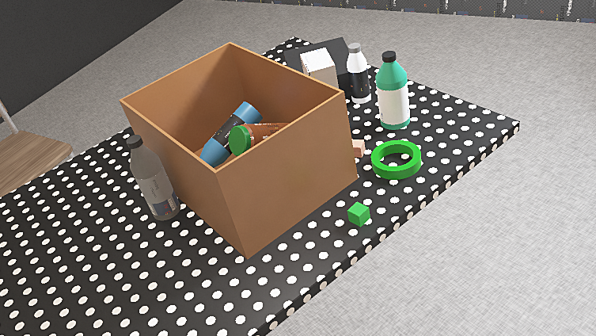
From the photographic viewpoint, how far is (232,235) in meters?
1.048

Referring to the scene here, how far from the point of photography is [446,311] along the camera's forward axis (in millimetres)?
1917

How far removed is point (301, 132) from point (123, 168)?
58.0 cm

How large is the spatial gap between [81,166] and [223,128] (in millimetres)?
438

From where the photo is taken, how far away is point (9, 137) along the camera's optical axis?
253.6 centimetres

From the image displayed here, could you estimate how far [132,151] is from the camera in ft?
3.604

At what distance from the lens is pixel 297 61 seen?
1489 millimetres

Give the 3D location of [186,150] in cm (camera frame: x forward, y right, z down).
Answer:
(98.7, -20.1, -3.1)

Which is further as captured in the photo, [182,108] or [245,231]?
[182,108]

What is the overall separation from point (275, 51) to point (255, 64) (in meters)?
0.479

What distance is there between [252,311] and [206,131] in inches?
21.64

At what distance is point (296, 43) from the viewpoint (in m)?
1.732

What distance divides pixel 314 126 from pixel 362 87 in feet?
1.259

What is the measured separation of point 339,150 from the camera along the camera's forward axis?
1.100 m

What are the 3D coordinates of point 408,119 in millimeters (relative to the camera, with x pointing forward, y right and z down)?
(1282, 257, -114)

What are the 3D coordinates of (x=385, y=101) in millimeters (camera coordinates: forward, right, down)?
(1243, 198, -150)

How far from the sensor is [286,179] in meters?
1.035

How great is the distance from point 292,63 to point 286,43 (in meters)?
0.276

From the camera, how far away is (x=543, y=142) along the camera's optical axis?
2.499 metres
